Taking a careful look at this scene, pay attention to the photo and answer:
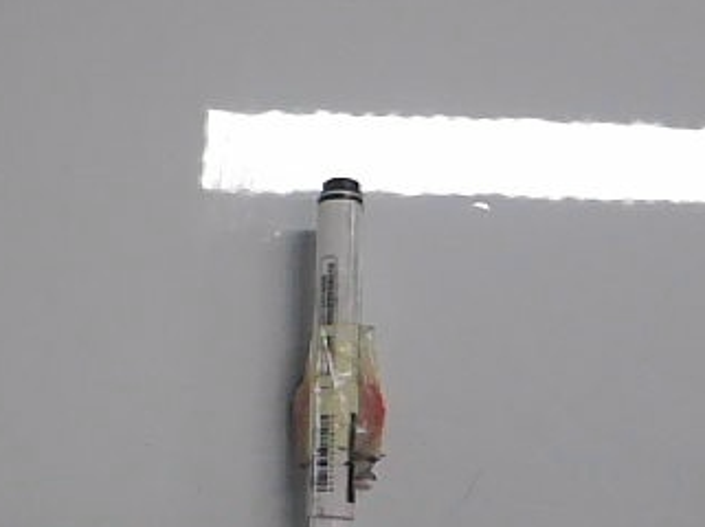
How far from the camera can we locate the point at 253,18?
1.305ft

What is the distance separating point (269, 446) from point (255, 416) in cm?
1.1

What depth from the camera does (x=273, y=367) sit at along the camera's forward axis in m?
0.360

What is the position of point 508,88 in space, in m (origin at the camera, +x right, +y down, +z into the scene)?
(0.056, -0.063, 0.409)

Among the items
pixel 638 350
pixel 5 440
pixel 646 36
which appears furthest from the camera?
pixel 646 36

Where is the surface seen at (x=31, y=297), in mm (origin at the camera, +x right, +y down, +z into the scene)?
(-106, 11, 350)

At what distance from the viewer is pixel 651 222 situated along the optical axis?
403 mm

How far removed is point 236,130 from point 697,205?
0.547 feet

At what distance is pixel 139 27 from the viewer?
15.27 inches

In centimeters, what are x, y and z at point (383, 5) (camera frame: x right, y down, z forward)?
(1.1, -9.5, 40.9)

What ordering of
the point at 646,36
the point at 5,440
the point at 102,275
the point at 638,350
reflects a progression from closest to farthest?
the point at 5,440 → the point at 102,275 → the point at 638,350 → the point at 646,36

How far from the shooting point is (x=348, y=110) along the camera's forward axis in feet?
1.292

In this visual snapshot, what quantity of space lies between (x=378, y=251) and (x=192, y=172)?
7.1 centimetres

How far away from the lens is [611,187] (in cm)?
40.4

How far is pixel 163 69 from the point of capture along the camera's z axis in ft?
1.263

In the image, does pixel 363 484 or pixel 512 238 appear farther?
pixel 512 238

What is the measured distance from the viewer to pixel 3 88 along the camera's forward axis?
14.58 inches

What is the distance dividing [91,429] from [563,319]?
16.6cm

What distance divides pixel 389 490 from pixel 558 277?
97 millimetres

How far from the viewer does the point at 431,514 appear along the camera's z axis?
1.164 ft

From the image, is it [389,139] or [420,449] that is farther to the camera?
[389,139]

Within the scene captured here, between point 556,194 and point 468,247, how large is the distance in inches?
1.53

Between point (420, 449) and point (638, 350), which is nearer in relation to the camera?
point (420, 449)
